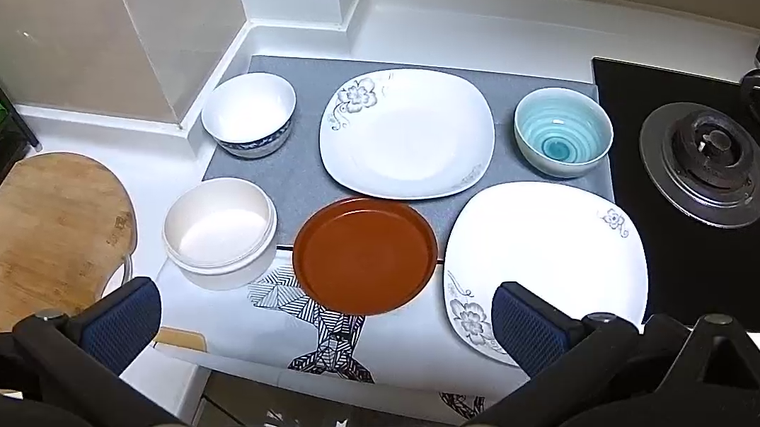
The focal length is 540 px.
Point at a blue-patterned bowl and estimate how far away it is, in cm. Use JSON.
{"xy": [248, 113], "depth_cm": 64.3}
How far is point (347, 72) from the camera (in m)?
0.715
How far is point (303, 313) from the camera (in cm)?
50.5
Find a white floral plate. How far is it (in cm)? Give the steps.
Location: (409, 132)
Edges: (320, 134), (494, 134)
Apparent size = 494 − 320 = 174 px
Real size ≈ 20.4 cm
Distance = focal length × real size ÷ apparent size = 540 × 20.4 ÷ 174 = 63.3 cm
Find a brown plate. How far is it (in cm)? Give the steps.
Location: (361, 254)
Edges: (294, 247), (434, 266)
Apparent size = √((434 − 294)² + (266 − 247)²) = 141 px
Real size ≈ 14.6 cm
Distance = focal length × real size ÷ apparent size = 540 × 14.6 ÷ 141 = 55.9 cm
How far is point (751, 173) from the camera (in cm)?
51.6
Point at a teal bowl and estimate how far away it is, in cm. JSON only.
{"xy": [562, 129], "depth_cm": 60.0}
